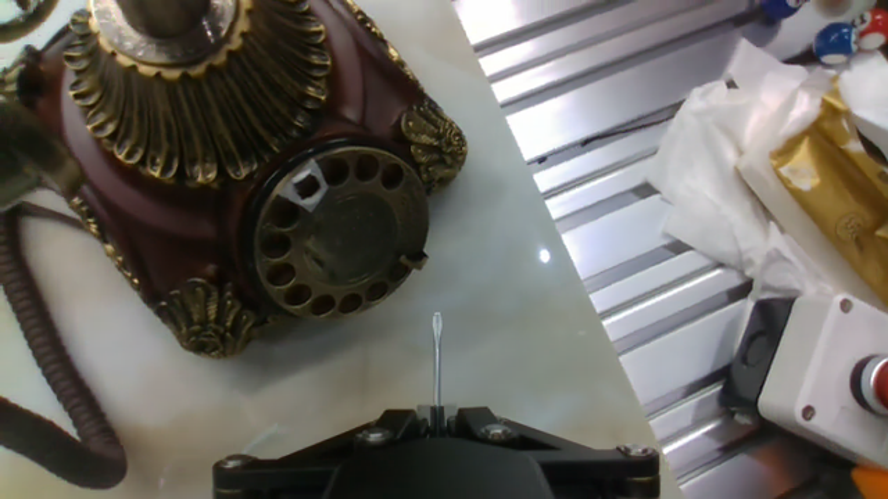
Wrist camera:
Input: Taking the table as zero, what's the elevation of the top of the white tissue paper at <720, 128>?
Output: It reaches 4.8 cm.
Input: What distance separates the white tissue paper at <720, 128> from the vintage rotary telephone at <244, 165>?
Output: The distance is about 28.4 cm.
